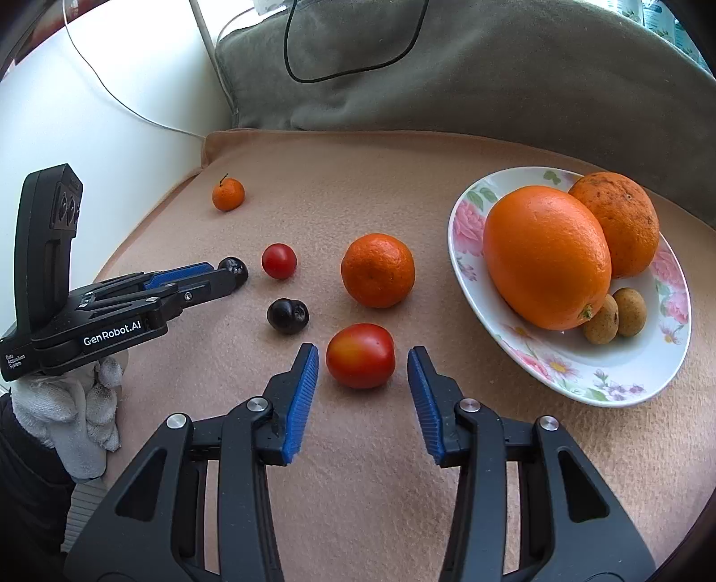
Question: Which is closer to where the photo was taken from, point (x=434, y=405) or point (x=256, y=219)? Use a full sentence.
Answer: In this photo, of point (x=434, y=405) and point (x=256, y=219), the one closer to the camera is point (x=434, y=405).

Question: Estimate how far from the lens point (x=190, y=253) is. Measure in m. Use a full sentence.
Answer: Point (x=190, y=253) is at a depth of 0.237 m.

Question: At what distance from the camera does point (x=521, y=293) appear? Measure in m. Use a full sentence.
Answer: Looking through the camera, point (x=521, y=293) is about 0.106 m away.

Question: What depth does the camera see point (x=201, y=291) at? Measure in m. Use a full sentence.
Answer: Point (x=201, y=291) has a depth from the camera of 0.149 m.

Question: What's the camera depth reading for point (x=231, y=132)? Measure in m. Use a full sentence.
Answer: The estimated depth of point (x=231, y=132) from the camera is 0.350 m.

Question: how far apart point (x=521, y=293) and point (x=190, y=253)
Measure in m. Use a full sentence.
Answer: distance from point (x=521, y=293) to point (x=190, y=253) is roughly 0.275 m

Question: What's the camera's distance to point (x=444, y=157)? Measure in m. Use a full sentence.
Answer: The depth of point (x=444, y=157) is 0.240 m.

